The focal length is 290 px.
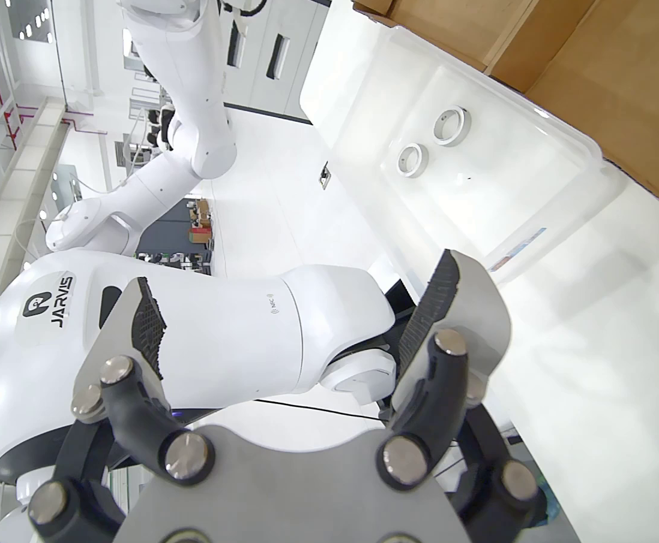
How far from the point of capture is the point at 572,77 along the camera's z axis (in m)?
0.271

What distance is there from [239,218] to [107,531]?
362.7 cm

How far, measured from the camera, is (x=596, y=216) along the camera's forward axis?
0.268m

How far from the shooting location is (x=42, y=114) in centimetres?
402.7

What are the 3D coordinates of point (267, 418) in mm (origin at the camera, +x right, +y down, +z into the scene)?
(-523, 1201, 2326)

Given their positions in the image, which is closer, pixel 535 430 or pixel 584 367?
pixel 584 367

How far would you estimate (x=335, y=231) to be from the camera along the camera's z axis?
179.5cm

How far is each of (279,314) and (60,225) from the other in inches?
15.85

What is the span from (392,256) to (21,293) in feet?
1.496

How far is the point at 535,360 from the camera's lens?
32.0cm

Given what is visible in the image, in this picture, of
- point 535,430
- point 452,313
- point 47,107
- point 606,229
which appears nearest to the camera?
point 452,313

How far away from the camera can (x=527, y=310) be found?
32.5cm

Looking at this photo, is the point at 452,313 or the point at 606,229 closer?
the point at 452,313

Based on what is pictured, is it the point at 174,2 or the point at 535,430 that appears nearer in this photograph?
the point at 174,2

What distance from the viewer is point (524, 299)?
32.7cm

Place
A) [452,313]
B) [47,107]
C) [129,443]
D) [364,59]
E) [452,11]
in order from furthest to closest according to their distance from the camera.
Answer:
1. [47,107]
2. [364,59]
3. [452,11]
4. [452,313]
5. [129,443]

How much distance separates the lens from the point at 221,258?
3956 mm

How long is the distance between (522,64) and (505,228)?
6.54 inches

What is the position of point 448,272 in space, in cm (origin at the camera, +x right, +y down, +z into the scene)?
(3.8, 0.0, 9.8)

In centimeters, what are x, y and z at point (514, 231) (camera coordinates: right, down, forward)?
(20.1, -4.4, 32.8)

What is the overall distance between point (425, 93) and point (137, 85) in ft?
19.584

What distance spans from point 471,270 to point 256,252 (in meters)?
3.006

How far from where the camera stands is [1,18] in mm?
3059
